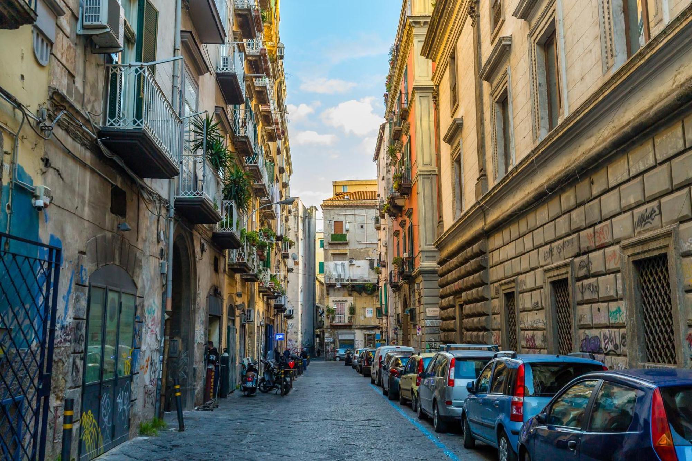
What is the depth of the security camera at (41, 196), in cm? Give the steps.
Endpoints: (41, 185), (41, 210)
Physical size ≈ 29.4 cm
Size in pixels = 210 − 185 = 25 px
Focal length ≈ 670 px
Distance from the camera = focal length × physical size ÷ size in pixels = 670 × 29.4 ÷ 25 = 787.9 cm
